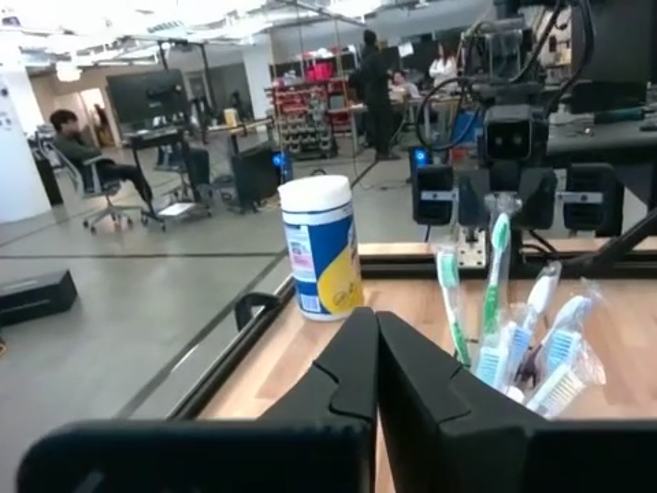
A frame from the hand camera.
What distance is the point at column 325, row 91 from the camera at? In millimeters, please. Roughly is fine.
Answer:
5327 mm
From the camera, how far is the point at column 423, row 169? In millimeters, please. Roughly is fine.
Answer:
473 mm
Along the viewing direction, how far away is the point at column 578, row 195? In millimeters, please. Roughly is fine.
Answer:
415 mm
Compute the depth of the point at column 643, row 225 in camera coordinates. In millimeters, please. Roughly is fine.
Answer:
708 mm
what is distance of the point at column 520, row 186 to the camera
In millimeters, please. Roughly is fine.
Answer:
421 mm
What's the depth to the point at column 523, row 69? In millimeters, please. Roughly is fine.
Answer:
601 mm
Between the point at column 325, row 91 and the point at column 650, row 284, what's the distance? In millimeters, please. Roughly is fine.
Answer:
5038 mm
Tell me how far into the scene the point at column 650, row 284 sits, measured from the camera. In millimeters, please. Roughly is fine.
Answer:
703 mm
